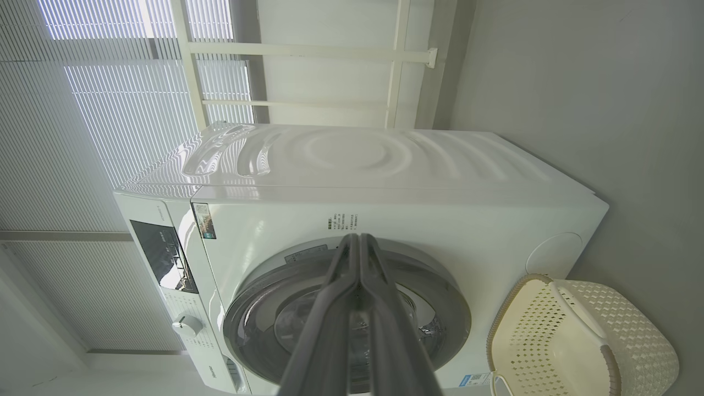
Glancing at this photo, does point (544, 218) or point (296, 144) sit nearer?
point (544, 218)

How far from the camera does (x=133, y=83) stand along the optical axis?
1.347 metres

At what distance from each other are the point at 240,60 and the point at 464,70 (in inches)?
38.82

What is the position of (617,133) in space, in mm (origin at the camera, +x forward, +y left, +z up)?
(452, -475, 152)

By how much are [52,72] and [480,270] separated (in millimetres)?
2098

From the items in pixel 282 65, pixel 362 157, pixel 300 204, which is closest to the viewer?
pixel 300 204

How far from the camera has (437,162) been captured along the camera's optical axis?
582 millimetres

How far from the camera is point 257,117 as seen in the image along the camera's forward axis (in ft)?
4.319

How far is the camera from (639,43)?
0.404 metres

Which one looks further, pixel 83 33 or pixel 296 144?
pixel 83 33

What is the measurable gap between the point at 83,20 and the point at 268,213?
1663 millimetres

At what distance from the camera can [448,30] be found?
0.991 metres

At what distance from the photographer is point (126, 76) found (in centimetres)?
132.8

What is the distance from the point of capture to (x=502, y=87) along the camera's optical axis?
0.785m

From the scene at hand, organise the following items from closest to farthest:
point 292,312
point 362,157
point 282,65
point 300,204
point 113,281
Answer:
point 300,204 → point 292,312 → point 362,157 → point 282,65 → point 113,281

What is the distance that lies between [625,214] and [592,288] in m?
0.139

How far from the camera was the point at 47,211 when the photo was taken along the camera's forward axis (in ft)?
5.449

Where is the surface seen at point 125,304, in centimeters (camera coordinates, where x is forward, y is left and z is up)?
(208.6, 175.8, -67.3)

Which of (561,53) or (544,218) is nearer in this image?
(544,218)

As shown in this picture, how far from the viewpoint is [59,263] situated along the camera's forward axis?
1867 mm

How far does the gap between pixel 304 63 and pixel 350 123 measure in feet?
1.072

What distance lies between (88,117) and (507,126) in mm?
1990

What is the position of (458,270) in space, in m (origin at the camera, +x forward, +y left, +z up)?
(0.500, -0.204, -0.096)
